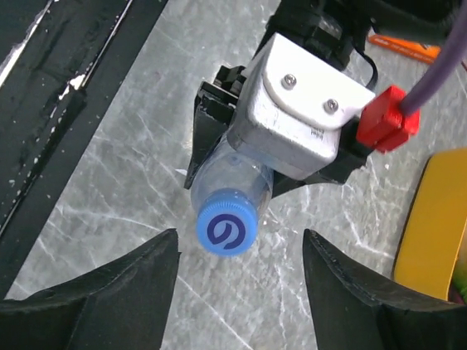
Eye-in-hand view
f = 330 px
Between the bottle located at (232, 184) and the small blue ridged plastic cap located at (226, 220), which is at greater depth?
the bottle
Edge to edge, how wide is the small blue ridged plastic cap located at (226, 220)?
approx. 3.1 cm
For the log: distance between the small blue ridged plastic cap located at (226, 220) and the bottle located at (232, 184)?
approx. 3.3 cm
